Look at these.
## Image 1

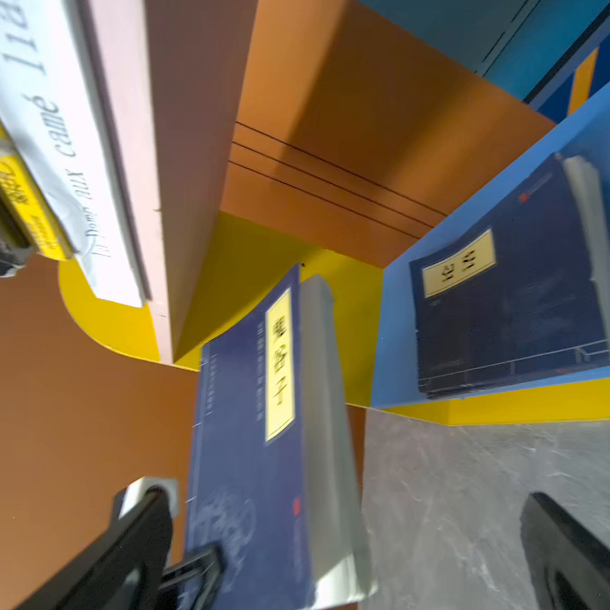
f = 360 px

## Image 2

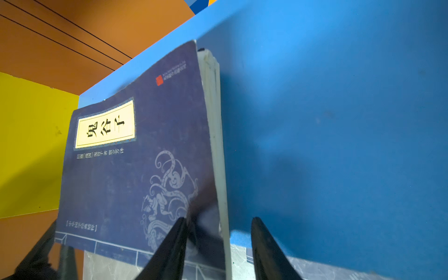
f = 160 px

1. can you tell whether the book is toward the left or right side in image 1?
right
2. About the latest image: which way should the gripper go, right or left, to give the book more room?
right
